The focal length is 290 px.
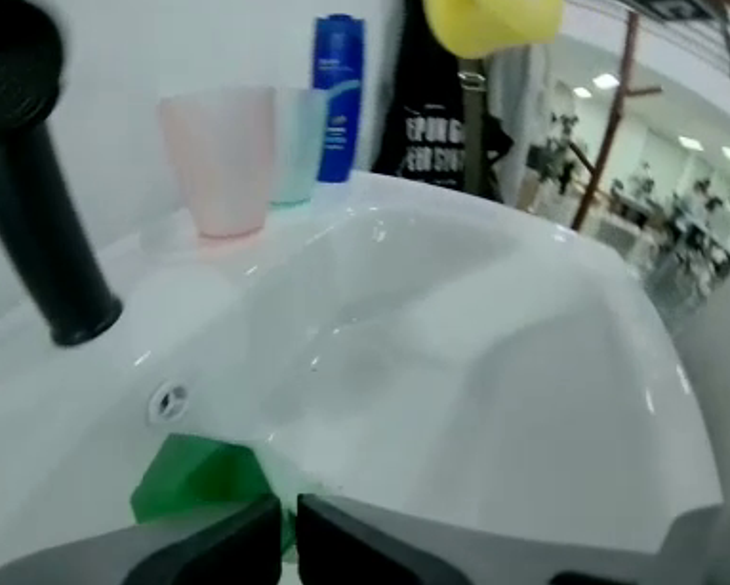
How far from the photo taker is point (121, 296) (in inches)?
5.16

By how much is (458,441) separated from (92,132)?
0.374 m

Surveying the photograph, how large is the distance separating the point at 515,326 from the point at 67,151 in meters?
0.400

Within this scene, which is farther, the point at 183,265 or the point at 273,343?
the point at 273,343

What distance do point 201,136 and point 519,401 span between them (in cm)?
32.0

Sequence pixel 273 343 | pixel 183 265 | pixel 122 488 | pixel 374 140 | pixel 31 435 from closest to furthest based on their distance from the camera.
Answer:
1. pixel 31 435
2. pixel 122 488
3. pixel 183 265
4. pixel 273 343
5. pixel 374 140

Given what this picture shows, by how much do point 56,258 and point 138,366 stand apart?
0.219ft

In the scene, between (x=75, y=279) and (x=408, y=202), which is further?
(x=408, y=202)

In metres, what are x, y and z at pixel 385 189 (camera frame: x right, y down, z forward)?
(0.026, -0.117, 0.335)

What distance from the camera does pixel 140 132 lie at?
17.9 cm

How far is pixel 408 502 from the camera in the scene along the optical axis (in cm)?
17.2

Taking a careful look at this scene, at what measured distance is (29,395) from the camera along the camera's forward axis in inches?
2.73

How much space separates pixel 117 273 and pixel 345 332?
206 mm

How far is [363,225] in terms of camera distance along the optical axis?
0.898ft

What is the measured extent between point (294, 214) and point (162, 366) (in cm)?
17.6

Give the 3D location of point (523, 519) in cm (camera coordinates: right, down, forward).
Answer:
(13.0, 15.8, 17.1)

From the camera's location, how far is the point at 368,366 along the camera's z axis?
0.849 feet

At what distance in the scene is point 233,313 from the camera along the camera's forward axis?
154mm

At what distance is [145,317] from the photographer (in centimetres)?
12.4

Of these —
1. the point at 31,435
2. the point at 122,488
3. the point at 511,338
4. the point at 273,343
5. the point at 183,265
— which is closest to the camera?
the point at 31,435

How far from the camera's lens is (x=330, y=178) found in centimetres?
33.5

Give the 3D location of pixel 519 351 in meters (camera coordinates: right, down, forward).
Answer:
(0.148, 0.051, 0.267)
